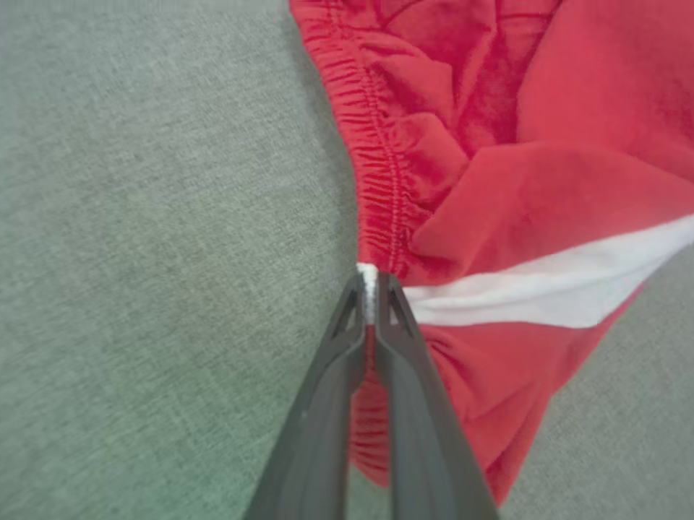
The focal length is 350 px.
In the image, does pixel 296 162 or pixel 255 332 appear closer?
pixel 255 332

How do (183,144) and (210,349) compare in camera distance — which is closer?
(210,349)

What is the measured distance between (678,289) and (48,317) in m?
0.258

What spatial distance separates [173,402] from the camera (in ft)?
0.338

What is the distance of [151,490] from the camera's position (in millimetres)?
95

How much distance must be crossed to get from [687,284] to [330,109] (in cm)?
19.4

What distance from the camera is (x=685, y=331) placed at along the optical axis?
0.154m

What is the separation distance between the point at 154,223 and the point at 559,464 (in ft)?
0.554

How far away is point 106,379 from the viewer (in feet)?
0.334

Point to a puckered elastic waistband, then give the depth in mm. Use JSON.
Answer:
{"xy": [378, 180], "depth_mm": 117}

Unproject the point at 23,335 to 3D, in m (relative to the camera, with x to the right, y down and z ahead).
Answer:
(-0.093, 0.022, 0.102)

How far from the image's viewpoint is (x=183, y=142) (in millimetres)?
130

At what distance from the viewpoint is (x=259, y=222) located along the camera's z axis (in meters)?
0.125

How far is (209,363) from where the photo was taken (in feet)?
0.354

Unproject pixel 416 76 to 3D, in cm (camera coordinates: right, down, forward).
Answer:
(2.5, -6.5, 12.5)

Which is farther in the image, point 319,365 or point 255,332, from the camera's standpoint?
point 255,332

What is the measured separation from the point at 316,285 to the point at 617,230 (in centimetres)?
9.7

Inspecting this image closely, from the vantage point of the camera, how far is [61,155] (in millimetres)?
122
